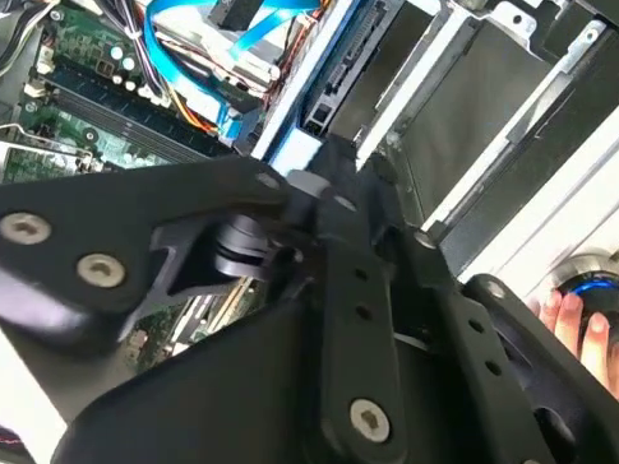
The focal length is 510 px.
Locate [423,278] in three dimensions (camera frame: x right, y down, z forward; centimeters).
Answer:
(2.5, 1.0, 11.2)

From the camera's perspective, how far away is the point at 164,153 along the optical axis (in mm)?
364

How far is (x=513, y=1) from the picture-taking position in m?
0.174

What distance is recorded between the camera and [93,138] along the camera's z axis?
367 mm

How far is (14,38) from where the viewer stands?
0.322 metres

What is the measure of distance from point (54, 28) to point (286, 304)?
1.037ft

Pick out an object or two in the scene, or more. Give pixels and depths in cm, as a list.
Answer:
- round button (595, 292): 41.6 cm

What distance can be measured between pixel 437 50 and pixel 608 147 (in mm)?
259

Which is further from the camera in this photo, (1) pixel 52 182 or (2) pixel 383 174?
(2) pixel 383 174

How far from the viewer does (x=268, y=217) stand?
10.8 centimetres

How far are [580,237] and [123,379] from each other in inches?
17.29

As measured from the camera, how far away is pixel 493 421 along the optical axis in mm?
73

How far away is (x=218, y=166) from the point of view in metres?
0.107

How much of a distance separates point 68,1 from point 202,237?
0.298 meters

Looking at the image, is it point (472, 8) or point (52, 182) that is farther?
point (472, 8)

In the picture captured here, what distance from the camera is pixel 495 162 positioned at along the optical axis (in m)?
0.201

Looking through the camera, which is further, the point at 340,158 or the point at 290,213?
the point at 340,158

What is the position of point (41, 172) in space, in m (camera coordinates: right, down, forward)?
(-0.205, -0.046, 0.387)
